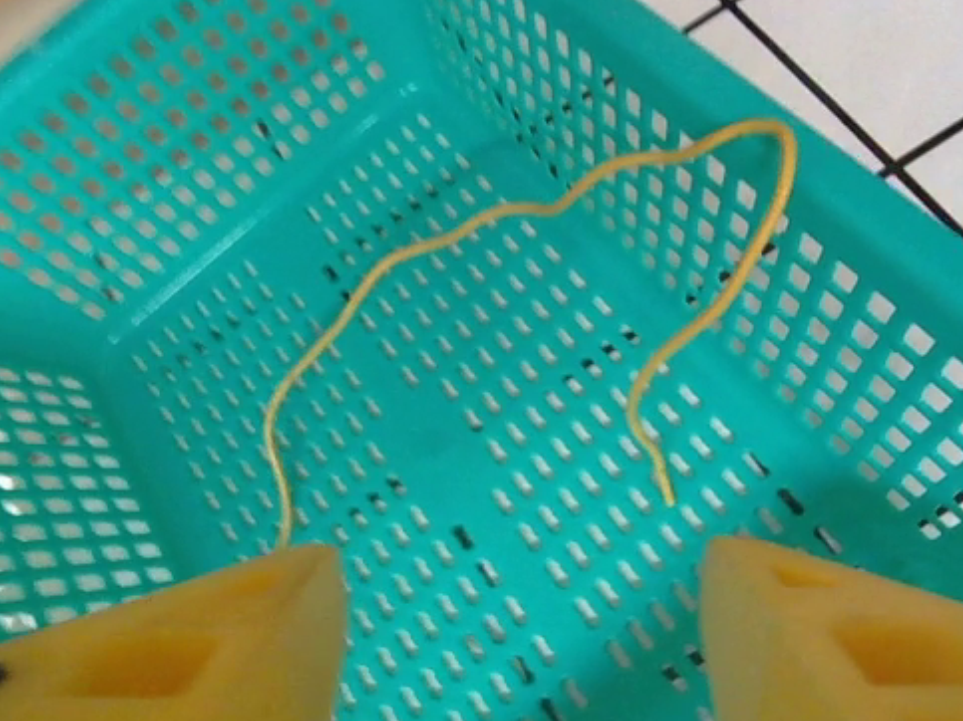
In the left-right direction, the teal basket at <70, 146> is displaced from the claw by 16.5 cm to the left.
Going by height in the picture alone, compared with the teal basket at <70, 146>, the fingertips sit lower.
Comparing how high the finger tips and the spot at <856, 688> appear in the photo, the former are higher.
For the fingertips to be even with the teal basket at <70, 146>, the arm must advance 21.6 cm.
